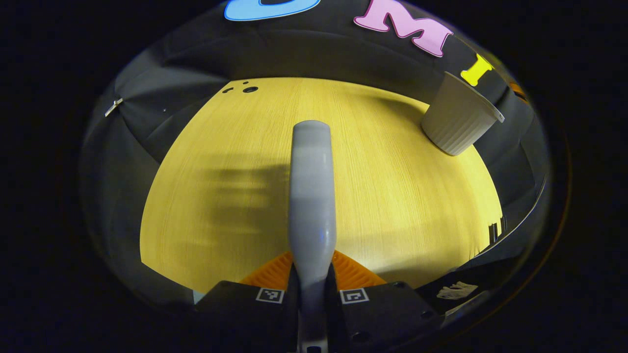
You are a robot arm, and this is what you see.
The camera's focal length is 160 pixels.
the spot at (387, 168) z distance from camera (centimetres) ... 26
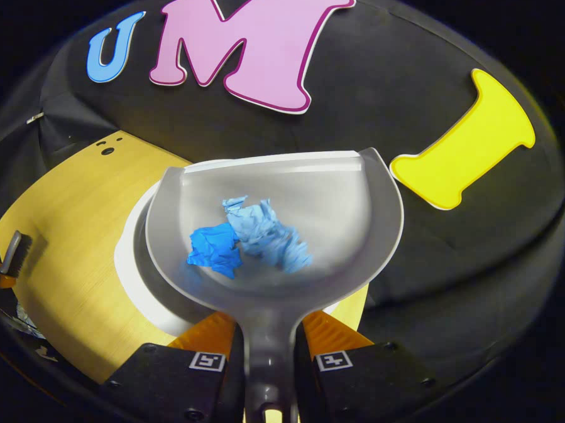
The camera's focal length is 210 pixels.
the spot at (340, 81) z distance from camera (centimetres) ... 21
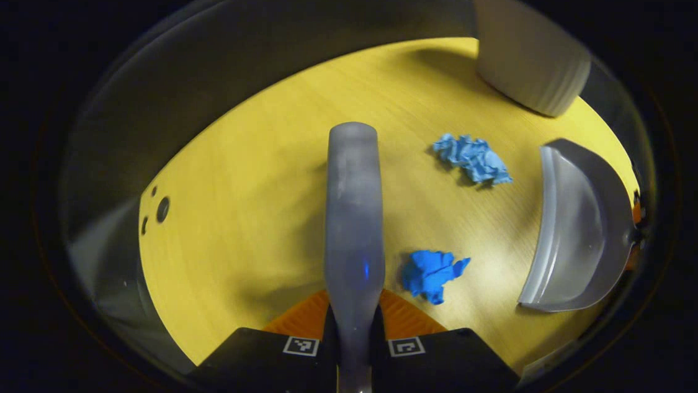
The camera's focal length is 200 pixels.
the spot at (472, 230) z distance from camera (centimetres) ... 14
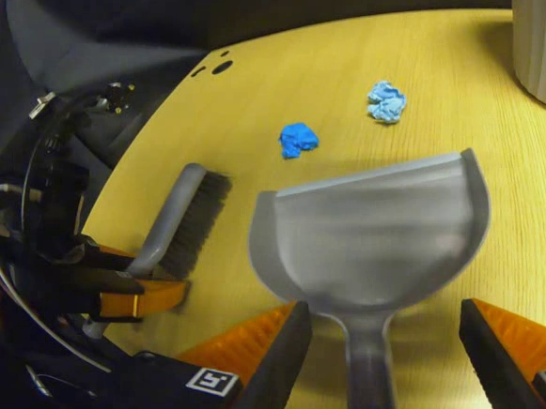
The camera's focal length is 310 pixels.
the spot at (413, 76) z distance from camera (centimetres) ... 32
